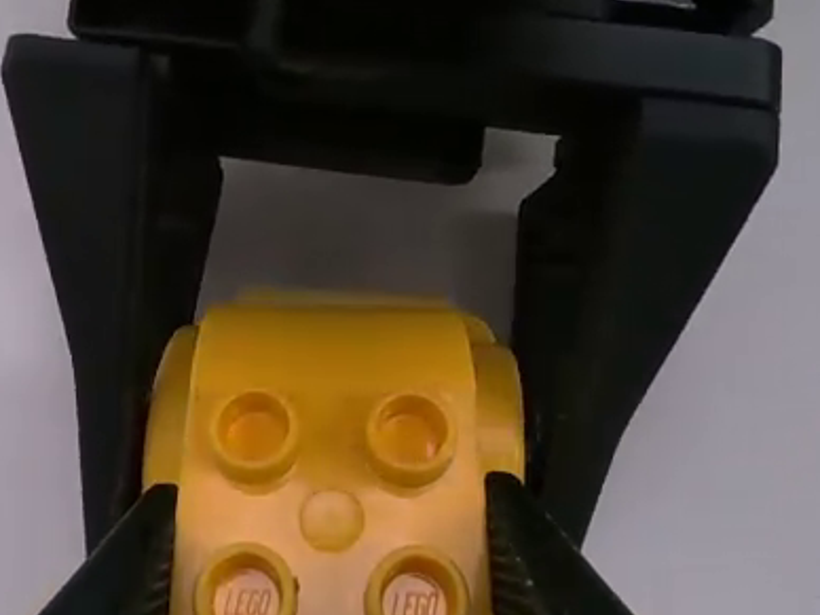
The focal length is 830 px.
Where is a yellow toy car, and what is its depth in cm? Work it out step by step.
Location: (328, 556)
Endpoints: (176, 509), (487, 509)
Apparent span = 487 - 176 = 311 px
True span ≈ 3.2 cm
Distance = focal length · true span / apparent span = 830 · 3.2 / 311 = 8.5 cm
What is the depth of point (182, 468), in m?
0.086
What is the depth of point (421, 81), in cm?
10.4
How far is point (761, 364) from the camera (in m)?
0.154
